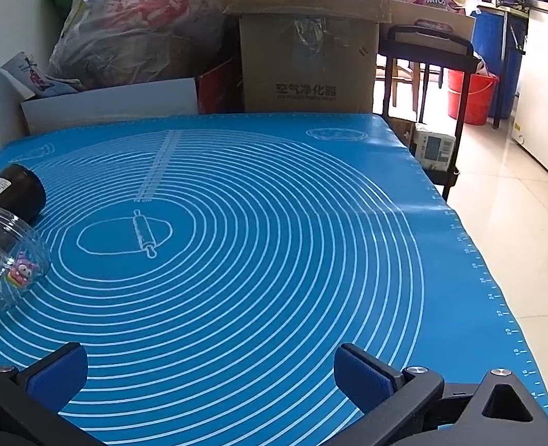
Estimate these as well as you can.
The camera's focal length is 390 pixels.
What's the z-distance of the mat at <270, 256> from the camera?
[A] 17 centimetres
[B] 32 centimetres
B

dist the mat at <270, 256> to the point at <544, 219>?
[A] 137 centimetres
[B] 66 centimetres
A

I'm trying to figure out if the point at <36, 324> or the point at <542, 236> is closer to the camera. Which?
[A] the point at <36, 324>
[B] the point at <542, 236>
A

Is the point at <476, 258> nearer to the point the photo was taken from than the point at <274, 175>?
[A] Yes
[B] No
A

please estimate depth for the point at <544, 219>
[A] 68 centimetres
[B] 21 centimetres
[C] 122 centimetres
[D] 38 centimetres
C

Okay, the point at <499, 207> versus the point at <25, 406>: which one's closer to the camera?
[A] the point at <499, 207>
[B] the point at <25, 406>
B

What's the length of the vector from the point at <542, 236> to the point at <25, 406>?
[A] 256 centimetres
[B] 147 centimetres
B

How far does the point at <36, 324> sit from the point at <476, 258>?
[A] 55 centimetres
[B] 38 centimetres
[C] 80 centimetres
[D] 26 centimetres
B

